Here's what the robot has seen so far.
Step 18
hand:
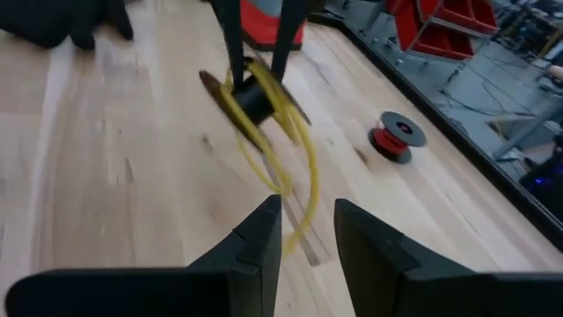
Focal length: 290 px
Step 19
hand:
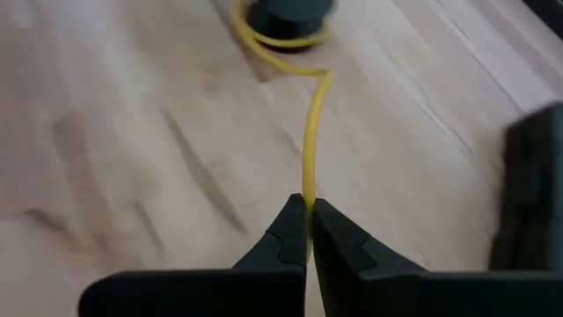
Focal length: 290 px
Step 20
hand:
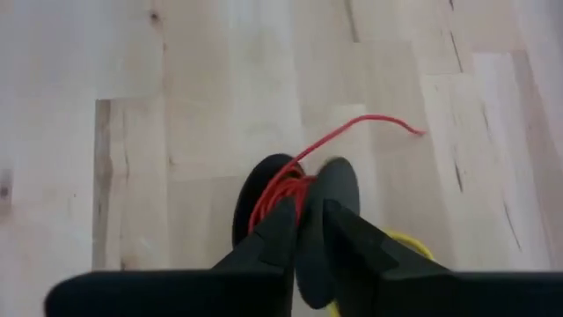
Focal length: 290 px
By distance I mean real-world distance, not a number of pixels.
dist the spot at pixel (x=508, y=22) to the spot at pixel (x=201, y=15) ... 22.8 cm.
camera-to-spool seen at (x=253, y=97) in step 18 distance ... 15.9 cm.
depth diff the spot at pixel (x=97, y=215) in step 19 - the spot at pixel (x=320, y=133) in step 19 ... -5.0 cm.
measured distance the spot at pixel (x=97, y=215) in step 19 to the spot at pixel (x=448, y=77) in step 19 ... 29.4 cm.
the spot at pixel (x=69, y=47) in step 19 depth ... 19.4 cm.
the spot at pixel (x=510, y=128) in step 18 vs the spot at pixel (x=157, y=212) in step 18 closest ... The spot at pixel (x=157, y=212) in step 18.
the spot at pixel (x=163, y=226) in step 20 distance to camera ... 16.9 cm.
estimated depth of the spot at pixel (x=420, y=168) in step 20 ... 18.6 cm.
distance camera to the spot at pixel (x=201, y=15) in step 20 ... 19.7 cm.
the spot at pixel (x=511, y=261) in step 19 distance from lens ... 17.8 cm.
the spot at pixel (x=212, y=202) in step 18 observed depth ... 23.3 cm.
